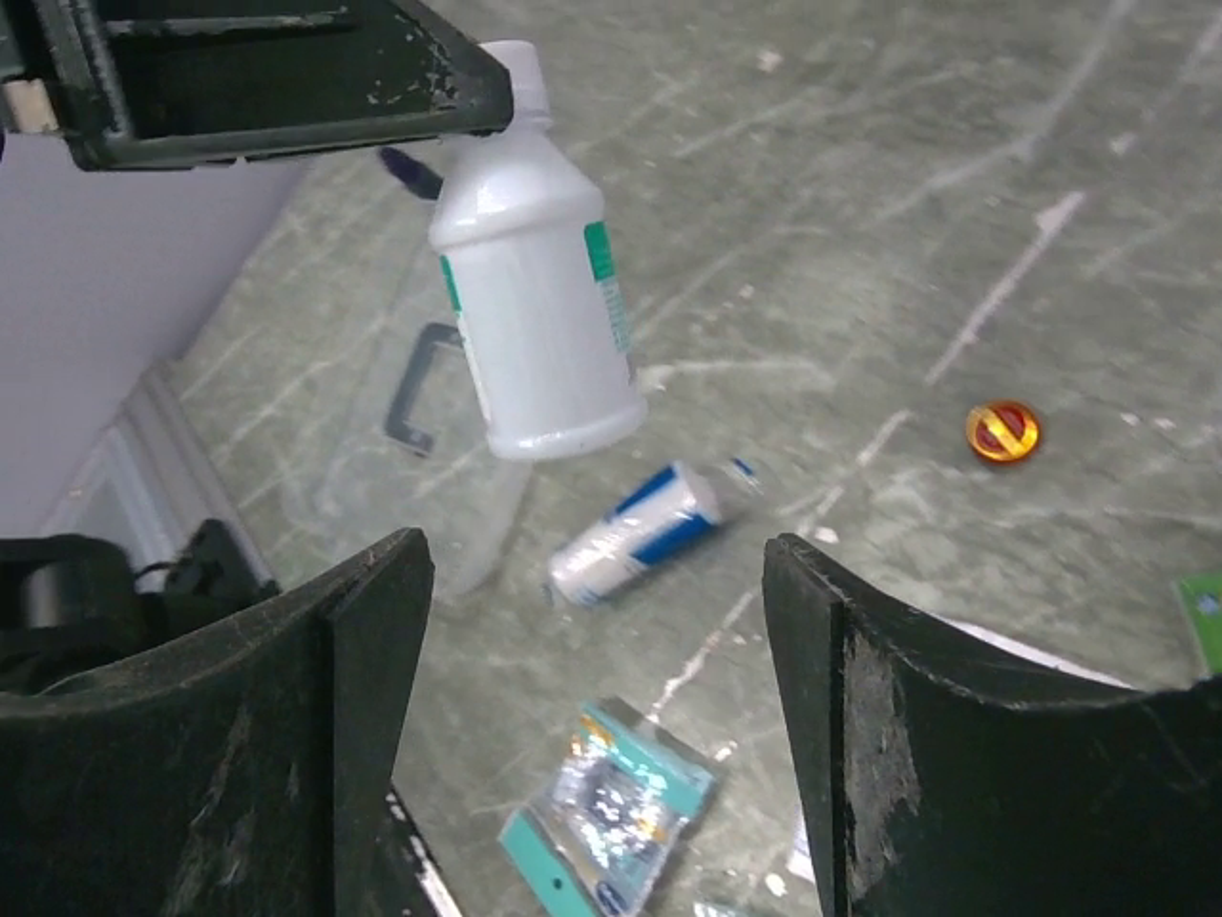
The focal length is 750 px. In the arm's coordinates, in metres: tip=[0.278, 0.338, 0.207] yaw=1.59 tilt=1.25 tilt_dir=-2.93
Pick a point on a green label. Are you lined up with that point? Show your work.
Green label: at (596, 234)
Going straight down, the gripper lands at: (855, 620)
Offset right in the image: about -0.009 m
Offset up in the image: about 0.077 m
Image right, in the arm's axes = (cos(yaw), sin(yaw)) = (cos(1.59), sin(1.59)) = (-0.019, 1.000)
Image up, in the arm's axes = (-sin(yaw), cos(yaw)) = (-1.000, -0.019)
Move = offset right * image right + offset up * image up = -0.009 * (-0.019, 1.000) + 0.077 * (-1.000, -0.019) = (-0.077, -0.010) m
Goal = tip + move = (0.278, 0.338) + (-0.077, -0.010) = (0.201, 0.328) m
Length of the move = sqrt((-0.077)^2 + (-0.010)^2) = 0.078 m
Lined up (within 0.02 m)? 0.078 >= 0.02, so no
